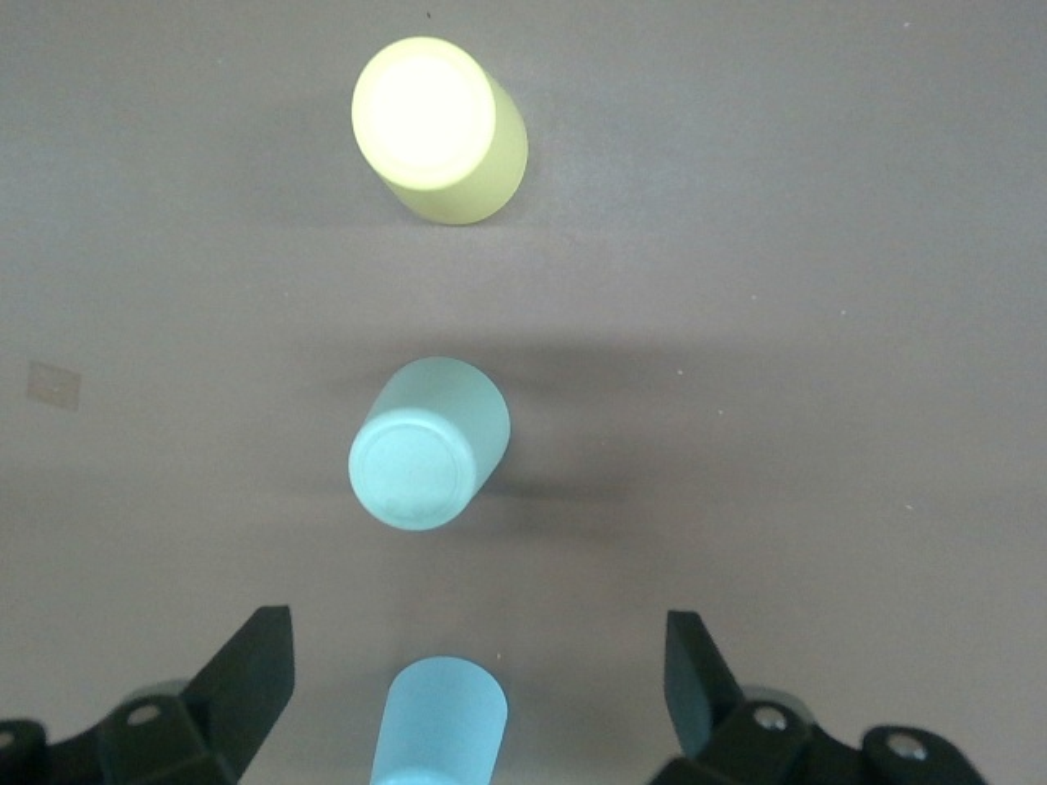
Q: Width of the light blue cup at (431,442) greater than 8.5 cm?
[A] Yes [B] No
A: B
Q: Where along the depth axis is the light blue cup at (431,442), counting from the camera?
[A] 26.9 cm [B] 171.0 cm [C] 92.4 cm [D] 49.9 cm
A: A
